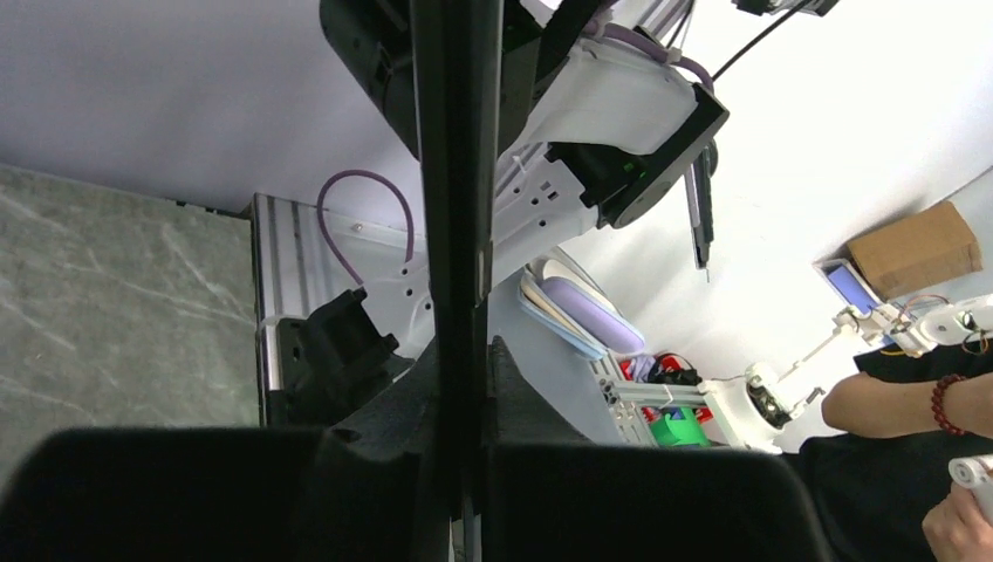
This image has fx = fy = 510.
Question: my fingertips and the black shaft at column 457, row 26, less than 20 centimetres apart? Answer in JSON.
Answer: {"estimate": true}

